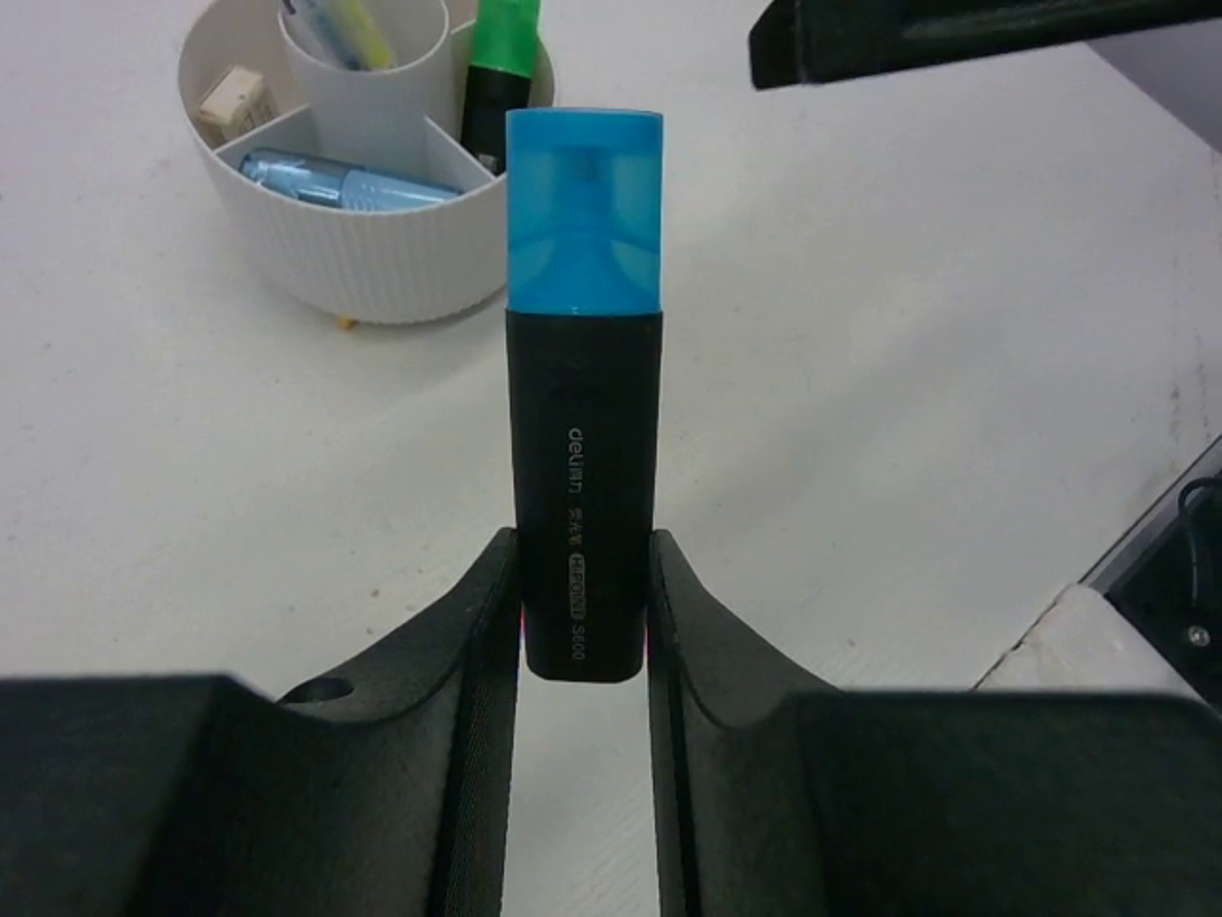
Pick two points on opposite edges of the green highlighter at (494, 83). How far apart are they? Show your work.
Physical size ≈ 2.6 cm
Endpoints: (468, 80), (529, 88)
Apparent size = √((529 − 468)² + (88 − 80)²) = 62 px
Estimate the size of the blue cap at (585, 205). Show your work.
Physical size ≈ 3.1 cm
Endpoints: (585, 109), (585, 314)
Apparent size = 314 − 109 = 205 px
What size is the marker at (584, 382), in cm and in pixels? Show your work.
Physical size ≈ 10.2 cm
Endpoints: (584, 111), (584, 681)
Apparent size = 681 − 111 = 570 px
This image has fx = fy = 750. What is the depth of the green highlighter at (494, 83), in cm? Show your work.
Depth = focal length × physical size ÷ apparent size = 750 × 2.6 ÷ 62 = 31.5 cm
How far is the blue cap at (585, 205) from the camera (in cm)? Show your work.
Depth = focal length × physical size ÷ apparent size = 750 × 3.1 ÷ 205 = 11.3 cm
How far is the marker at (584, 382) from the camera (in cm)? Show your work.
Depth = focal length × physical size ÷ apparent size = 750 × 10.2 ÷ 570 = 13.4 cm
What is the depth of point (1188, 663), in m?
0.337
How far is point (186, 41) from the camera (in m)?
0.296
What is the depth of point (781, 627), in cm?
32.6
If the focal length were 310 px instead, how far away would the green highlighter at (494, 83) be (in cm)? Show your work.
Depth = focal length × physical size ÷ apparent size = 310 × 2.6 ÷ 62 = 13.0 cm
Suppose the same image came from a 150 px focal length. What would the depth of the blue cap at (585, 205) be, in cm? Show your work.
Depth = focal length × physical size ÷ apparent size = 150 × 3.1 ÷ 205 = 2.3 cm
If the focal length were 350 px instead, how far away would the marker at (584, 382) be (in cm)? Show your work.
Depth = focal length × physical size ÷ apparent size = 350 × 10.2 ÷ 570 = 6.3 cm
